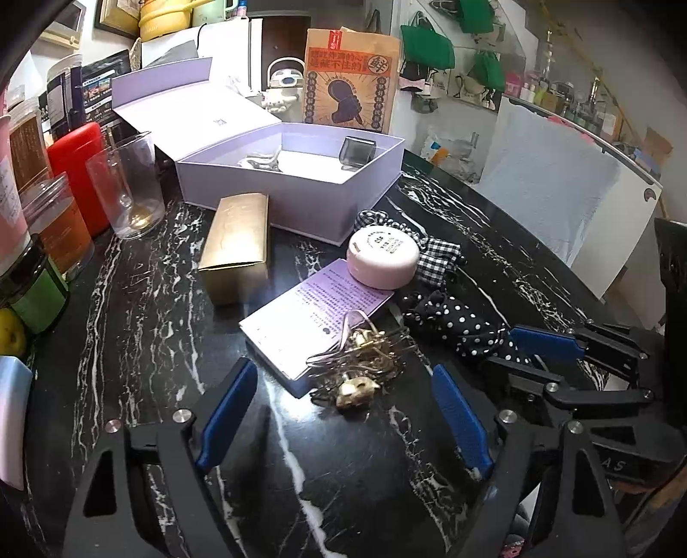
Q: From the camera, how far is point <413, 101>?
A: About 66 in.
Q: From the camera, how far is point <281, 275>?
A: About 8 in.
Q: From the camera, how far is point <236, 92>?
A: About 17 in.
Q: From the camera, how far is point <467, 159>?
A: About 73 in.
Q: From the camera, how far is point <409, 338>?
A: About 7 in.
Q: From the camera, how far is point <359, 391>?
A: About 5 in.
